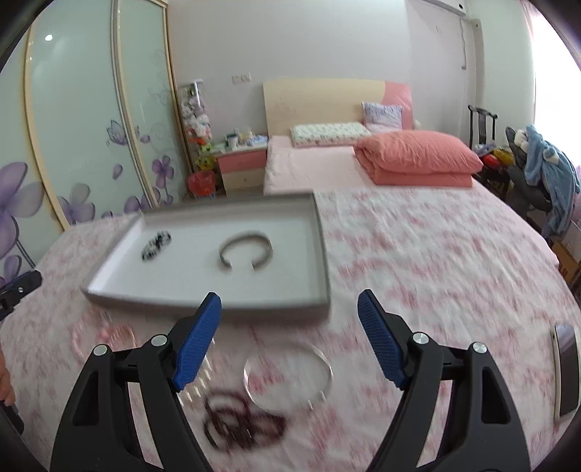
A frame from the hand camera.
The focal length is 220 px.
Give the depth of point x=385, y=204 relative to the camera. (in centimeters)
Roughly 35.9 centimeters.
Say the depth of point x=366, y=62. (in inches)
I'd say 63.3 inches.
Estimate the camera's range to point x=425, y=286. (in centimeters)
I'd estimate 21.3 centimeters.
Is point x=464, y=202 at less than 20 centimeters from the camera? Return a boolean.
false
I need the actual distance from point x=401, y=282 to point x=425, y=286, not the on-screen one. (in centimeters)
They're about 2.9 centimeters apart.
